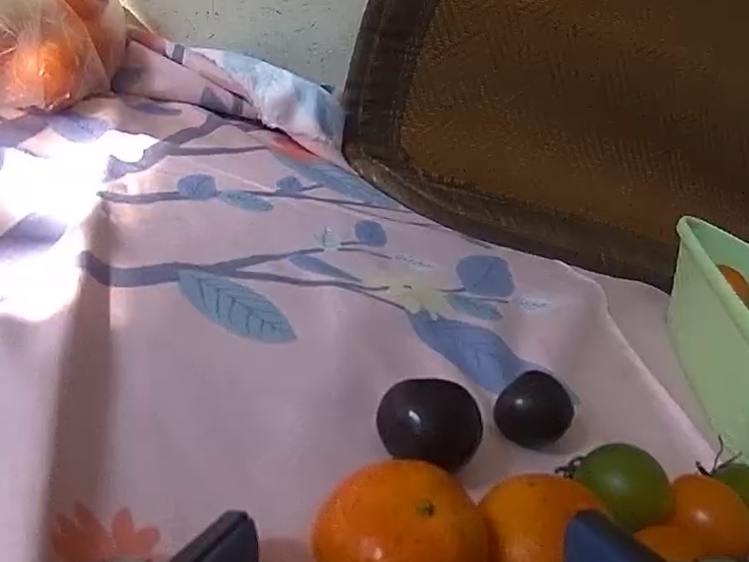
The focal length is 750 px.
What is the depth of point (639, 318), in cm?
36.5
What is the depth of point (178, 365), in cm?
19.9
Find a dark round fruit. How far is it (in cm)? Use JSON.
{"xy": [429, 420], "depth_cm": 19.8}
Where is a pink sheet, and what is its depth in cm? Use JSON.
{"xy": [27, 347], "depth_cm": 16.9}
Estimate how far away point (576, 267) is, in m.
0.404
